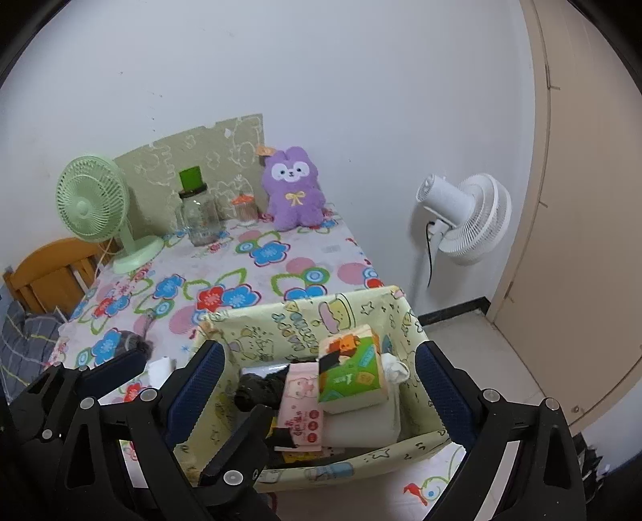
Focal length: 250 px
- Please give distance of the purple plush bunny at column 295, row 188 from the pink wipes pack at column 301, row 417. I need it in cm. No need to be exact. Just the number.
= 48
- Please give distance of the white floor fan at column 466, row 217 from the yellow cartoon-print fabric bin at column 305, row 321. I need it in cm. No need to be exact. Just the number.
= 58
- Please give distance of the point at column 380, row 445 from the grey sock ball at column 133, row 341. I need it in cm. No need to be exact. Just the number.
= 34
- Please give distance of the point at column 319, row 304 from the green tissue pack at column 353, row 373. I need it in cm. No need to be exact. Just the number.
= 7
